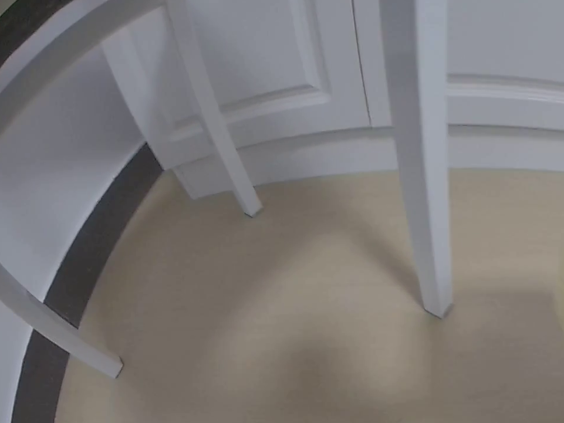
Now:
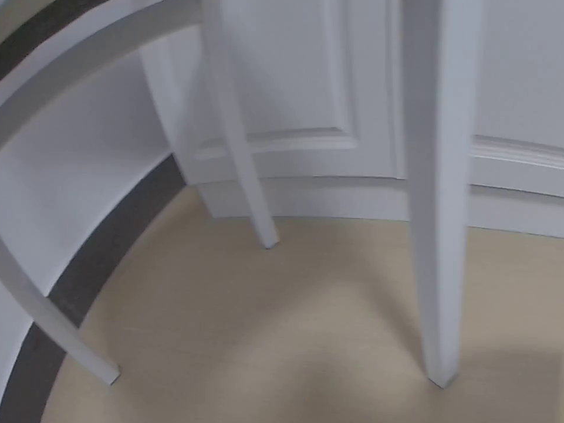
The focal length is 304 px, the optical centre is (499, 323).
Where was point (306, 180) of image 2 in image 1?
[281, 144]
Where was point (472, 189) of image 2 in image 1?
[450, 128]
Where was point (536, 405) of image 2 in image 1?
[534, 325]
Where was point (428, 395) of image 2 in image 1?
[428, 326]
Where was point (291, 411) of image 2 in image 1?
[297, 360]
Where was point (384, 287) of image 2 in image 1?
[372, 233]
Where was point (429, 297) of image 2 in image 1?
[419, 215]
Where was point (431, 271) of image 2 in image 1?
[420, 185]
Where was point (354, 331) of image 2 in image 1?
[349, 277]
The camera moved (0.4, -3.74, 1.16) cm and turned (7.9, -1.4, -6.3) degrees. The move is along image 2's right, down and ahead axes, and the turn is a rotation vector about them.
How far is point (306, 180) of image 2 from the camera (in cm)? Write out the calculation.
In image 1: (281, 144)
Lens distortion: too large to triangulate
Depth by eye ≈ 40.6 cm
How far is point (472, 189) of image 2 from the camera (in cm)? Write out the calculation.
In image 1: (450, 128)
Lens distortion: too large to triangulate
Depth by eye ≈ 43.6 cm
